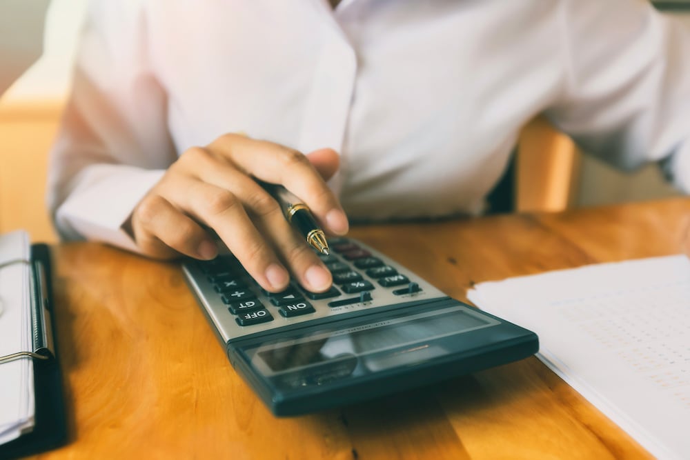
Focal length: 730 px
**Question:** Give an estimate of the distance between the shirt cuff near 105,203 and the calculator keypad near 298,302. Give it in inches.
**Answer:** 8.1 in.

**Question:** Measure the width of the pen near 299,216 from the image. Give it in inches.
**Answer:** 0.5 in.

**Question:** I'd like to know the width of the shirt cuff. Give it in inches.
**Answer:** 3.4 in.

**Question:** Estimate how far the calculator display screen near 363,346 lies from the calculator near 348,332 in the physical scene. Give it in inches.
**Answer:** 0.7 in.

